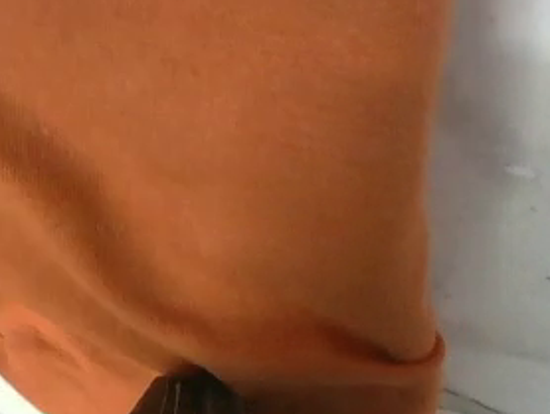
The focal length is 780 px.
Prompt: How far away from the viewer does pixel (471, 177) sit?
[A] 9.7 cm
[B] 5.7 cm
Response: A

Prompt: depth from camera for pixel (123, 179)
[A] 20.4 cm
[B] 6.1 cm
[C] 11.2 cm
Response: C

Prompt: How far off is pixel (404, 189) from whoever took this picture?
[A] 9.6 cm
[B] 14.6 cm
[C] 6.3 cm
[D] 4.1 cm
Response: A

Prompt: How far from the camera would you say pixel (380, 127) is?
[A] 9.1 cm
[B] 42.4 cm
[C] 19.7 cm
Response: A

